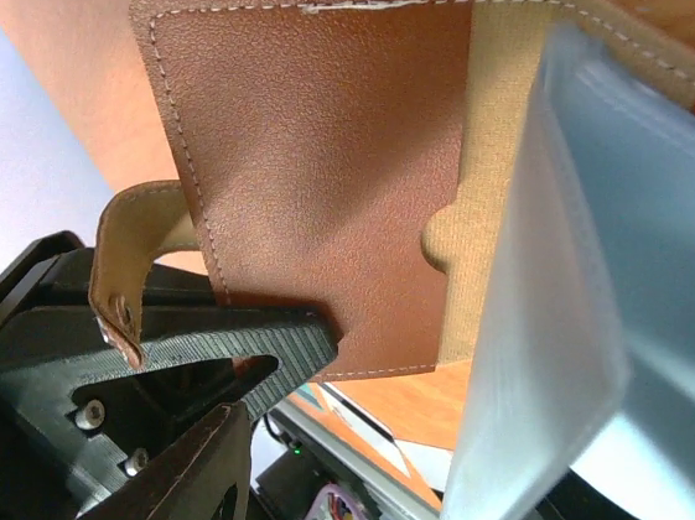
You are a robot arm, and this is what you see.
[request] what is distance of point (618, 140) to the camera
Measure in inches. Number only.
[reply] 3.0
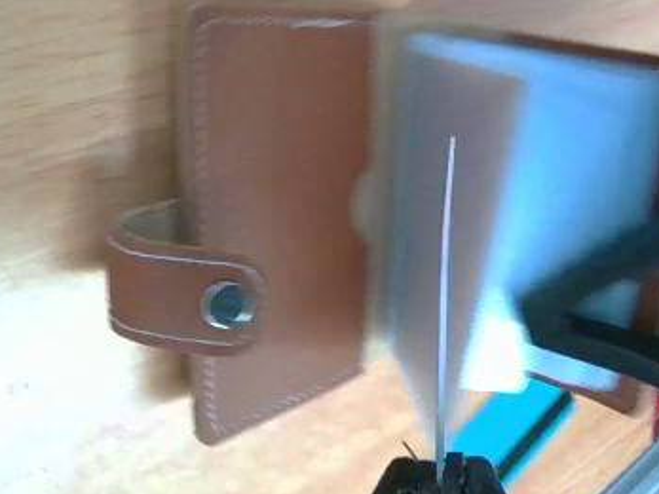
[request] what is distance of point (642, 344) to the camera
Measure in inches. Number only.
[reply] 7.4
